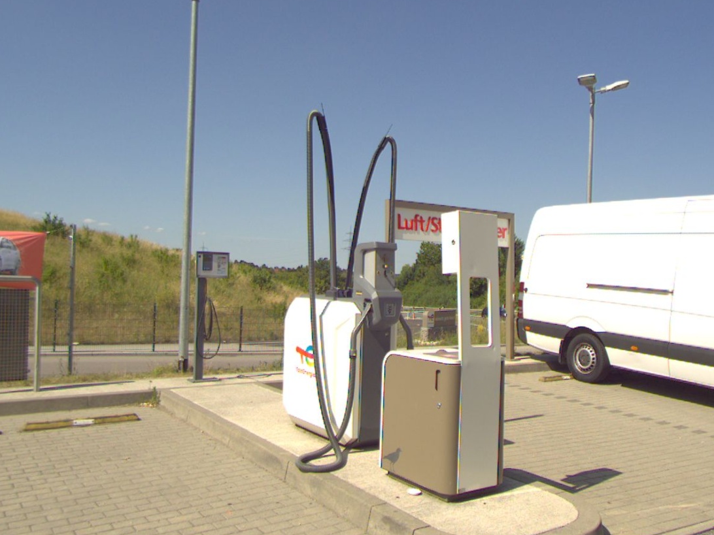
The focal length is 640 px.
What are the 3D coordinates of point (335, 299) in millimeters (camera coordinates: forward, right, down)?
(4889, -165, 233)

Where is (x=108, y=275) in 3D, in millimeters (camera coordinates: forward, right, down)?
(33174, -12872, 397)

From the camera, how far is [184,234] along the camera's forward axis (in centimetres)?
820

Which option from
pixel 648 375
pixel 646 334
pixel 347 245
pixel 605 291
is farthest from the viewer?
pixel 648 375

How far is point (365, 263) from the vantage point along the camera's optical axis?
477 centimetres

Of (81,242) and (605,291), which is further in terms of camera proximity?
(81,242)

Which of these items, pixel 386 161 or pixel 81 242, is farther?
pixel 81 242

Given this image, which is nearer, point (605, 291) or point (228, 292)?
point (605, 291)

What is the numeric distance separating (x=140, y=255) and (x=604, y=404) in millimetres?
38971

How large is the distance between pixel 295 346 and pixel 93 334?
67.3 feet

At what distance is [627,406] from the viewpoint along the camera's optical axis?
762 centimetres

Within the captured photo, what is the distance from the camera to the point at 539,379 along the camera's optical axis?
9133 mm

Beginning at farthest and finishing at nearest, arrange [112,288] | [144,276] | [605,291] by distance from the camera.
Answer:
[144,276], [112,288], [605,291]

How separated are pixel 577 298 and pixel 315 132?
5.91 meters

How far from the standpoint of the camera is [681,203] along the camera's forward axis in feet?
27.2

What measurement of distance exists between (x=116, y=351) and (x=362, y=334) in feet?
44.3

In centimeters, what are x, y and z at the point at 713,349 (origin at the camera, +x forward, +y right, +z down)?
(767, 423, 93)

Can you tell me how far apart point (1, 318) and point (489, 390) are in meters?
5.64

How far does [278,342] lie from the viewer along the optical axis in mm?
5326

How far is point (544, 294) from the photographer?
10.2m

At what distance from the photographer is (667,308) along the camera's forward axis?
826 centimetres

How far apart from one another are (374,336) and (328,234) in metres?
0.90

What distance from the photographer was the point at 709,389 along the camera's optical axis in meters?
8.80
